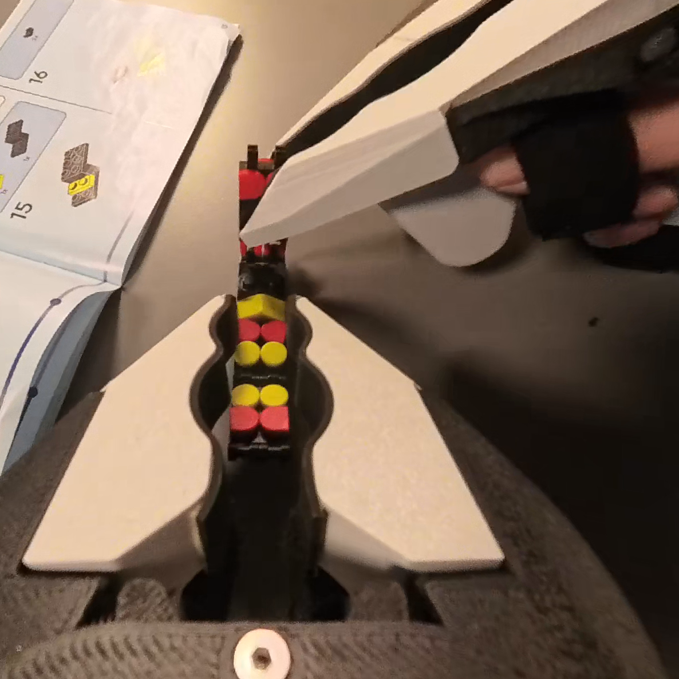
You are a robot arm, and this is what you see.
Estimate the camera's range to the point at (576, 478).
158 millimeters.
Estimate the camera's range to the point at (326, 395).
98 millimeters.
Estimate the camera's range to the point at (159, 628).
49 millimeters.
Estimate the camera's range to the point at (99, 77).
185 millimeters.
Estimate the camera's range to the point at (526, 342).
173 millimeters.
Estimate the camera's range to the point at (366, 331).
165 millimeters.
